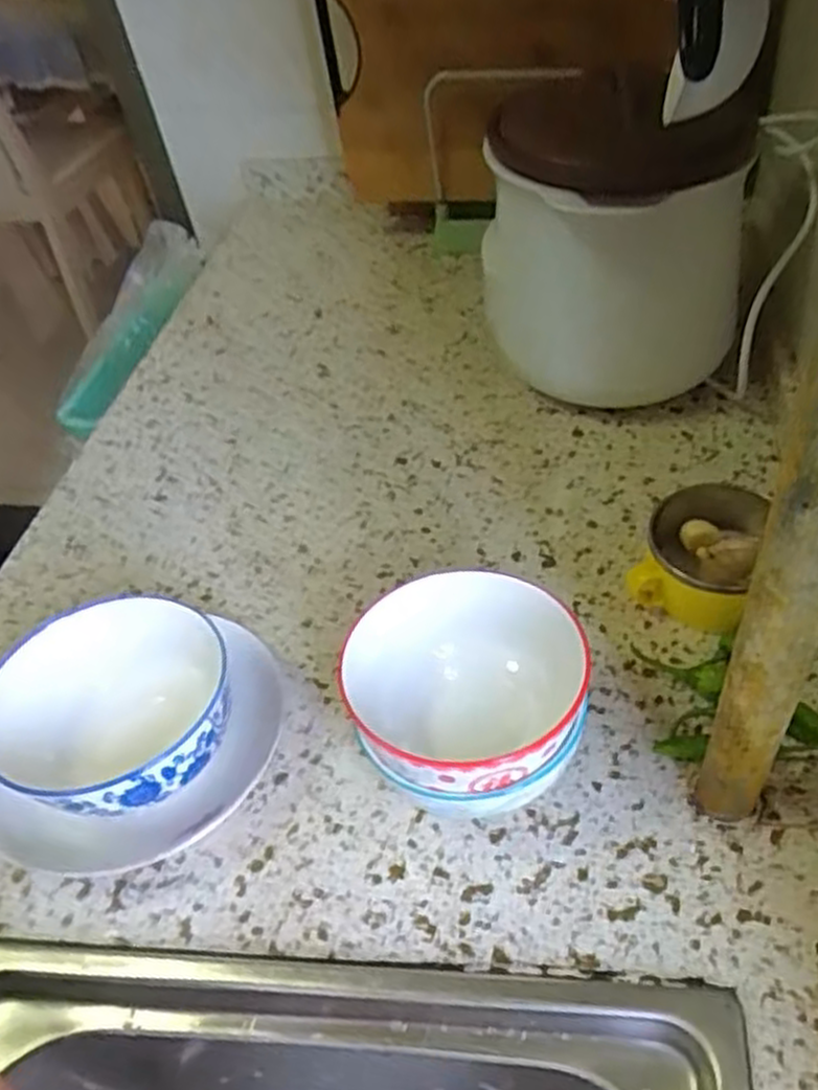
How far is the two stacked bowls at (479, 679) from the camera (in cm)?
44.5
